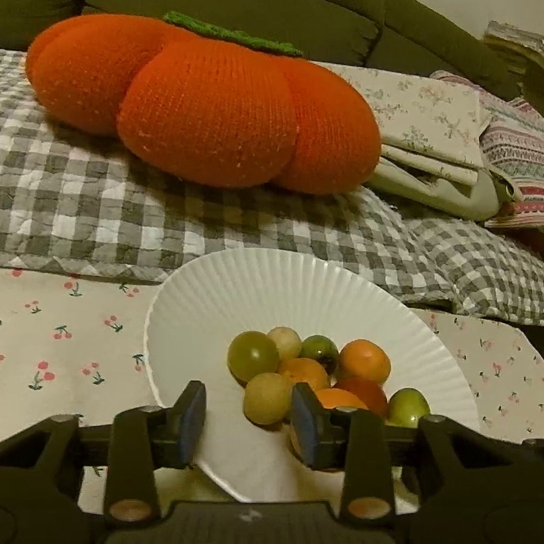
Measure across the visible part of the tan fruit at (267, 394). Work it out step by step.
Physical size ≈ 2.9 cm
Edge pixels: (263, 426), (271, 372)
Size in the image = sqrt((271 - 263)^2 + (426 - 372)^2) = 55 px
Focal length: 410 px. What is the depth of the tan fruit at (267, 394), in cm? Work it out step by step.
Distance from the camera = focal length * physical size / size in the image = 410 * 2.9 / 55 = 21.6 cm
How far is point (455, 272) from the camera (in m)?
0.45
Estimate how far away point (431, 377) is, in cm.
25.9
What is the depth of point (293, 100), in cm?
28.4
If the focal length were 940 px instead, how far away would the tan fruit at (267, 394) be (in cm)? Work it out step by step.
Distance from the camera = focal length * physical size / size in the image = 940 * 2.9 / 55 = 49.6 cm
